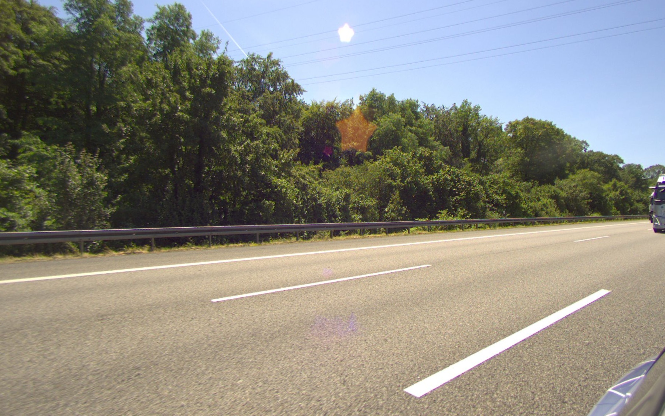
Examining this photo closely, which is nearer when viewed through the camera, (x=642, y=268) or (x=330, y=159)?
(x=642, y=268)

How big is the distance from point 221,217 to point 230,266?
10.5 meters

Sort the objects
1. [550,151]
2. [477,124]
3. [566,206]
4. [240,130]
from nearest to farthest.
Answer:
[240,130] → [566,206] → [477,124] → [550,151]

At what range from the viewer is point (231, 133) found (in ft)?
62.5

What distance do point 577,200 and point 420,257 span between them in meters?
48.7

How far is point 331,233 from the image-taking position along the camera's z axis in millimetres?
20617

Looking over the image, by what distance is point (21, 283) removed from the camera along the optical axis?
6645 millimetres

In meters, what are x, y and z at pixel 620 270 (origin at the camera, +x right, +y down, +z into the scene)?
(6.86, 1.42, 8.88)

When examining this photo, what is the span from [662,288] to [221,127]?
16.5 meters

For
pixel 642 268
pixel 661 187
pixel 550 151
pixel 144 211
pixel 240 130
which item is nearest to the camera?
pixel 642 268

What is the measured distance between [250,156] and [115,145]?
5.88 meters

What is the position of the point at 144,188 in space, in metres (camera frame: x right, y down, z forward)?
(-9.54, -0.95, 18.45)

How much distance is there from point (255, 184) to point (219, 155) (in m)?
2.50

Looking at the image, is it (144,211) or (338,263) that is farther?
(144,211)

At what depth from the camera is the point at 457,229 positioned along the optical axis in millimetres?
23447

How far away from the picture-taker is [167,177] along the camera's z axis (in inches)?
670

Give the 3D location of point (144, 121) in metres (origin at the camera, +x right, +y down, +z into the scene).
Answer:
(-8.05, -3.55, 15.53)

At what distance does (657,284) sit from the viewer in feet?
23.6

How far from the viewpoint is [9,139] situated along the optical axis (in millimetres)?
27744

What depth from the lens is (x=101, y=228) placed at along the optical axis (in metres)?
13.5

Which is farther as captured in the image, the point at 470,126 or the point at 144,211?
the point at 470,126

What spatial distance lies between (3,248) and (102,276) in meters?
6.99

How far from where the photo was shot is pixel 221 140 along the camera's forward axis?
1667 cm
